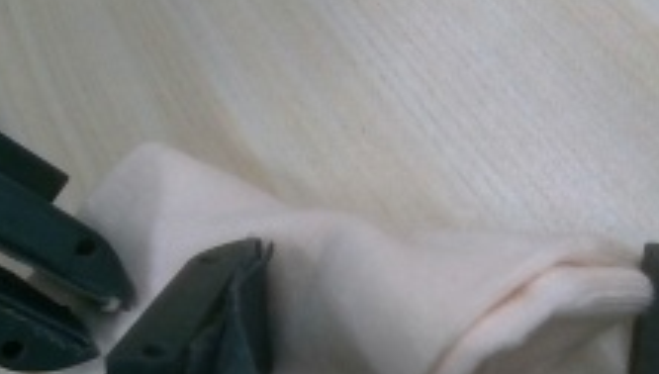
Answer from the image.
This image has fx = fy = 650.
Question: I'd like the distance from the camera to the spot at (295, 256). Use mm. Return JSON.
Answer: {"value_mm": 95}

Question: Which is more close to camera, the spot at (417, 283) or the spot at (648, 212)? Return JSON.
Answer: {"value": "spot at (417, 283)"}

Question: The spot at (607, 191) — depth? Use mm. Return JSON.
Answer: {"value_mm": 115}

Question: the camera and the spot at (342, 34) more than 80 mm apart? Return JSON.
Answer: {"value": true}

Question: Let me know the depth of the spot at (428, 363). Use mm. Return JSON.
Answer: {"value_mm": 79}

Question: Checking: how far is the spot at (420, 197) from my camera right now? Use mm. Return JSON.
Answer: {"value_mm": 125}

